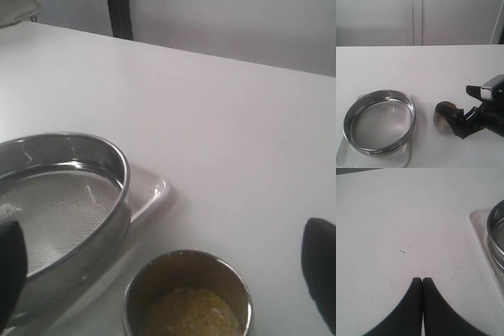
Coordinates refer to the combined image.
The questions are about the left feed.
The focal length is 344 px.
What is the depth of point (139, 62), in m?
0.707
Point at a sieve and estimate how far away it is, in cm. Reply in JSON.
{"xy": [112, 210], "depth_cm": 27.0}
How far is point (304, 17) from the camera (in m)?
0.968
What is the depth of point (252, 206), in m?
0.348
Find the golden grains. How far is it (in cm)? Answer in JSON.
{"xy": [192, 311], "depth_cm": 21.9}
